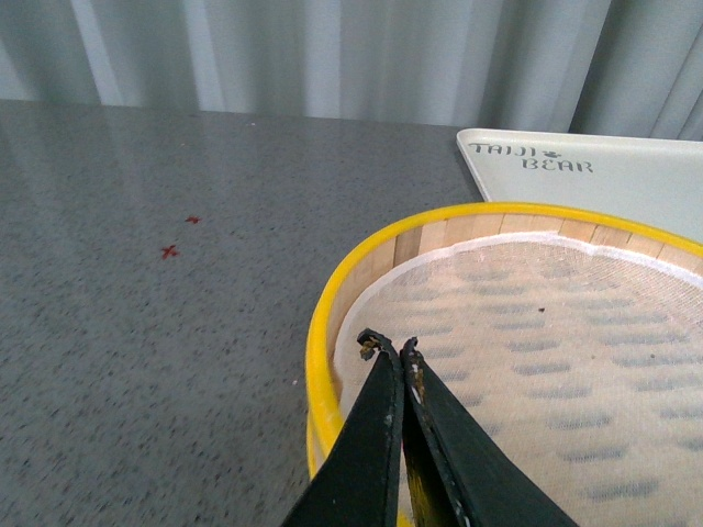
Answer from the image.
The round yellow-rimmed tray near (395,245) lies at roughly 223 mm from the camera.
